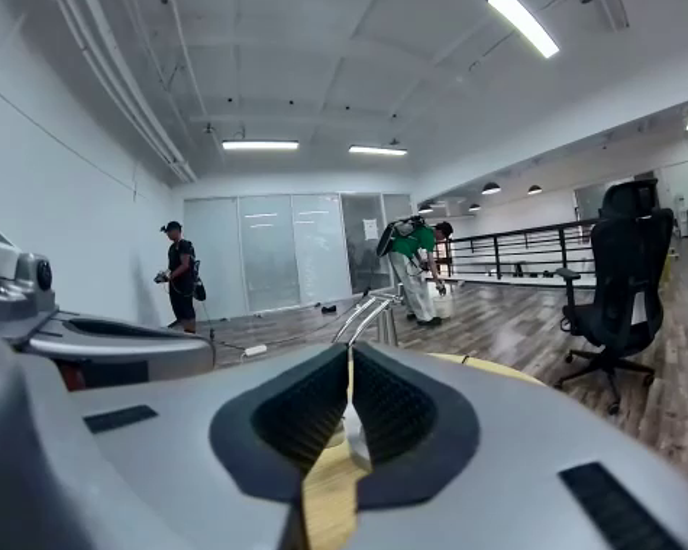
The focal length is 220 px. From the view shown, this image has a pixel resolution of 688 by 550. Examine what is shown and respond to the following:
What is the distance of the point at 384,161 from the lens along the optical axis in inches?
203.55

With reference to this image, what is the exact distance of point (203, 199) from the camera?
153.23 inches

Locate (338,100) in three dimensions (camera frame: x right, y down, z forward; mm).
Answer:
(-121, -3205, 3237)

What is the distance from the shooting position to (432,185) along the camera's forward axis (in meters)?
4.865

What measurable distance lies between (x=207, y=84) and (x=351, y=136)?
319.6 centimetres

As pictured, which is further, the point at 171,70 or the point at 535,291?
the point at 535,291

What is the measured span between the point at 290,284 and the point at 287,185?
7.065 ft

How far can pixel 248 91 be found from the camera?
2.669m

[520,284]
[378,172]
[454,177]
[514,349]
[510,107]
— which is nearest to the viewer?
[514,349]

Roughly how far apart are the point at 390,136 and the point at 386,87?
152.9cm

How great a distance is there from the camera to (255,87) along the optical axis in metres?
2.611

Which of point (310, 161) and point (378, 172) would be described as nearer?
point (310, 161)

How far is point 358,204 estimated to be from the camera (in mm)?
5016

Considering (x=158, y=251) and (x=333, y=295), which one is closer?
(x=158, y=251)

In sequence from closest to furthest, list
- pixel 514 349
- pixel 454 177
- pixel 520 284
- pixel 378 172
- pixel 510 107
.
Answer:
pixel 514 349
pixel 510 107
pixel 520 284
pixel 454 177
pixel 378 172

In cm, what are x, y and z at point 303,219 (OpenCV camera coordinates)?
(-89.7, -120.6, 460.8)

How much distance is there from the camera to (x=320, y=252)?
476.7cm

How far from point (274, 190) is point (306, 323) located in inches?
113.01

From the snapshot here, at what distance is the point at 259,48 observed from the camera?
6.124 ft

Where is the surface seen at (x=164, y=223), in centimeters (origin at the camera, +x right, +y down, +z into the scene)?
(-342.8, -84.4, 339.2)

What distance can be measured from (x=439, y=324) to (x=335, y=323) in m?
1.487

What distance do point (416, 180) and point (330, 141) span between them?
2516 mm

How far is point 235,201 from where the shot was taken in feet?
13.493
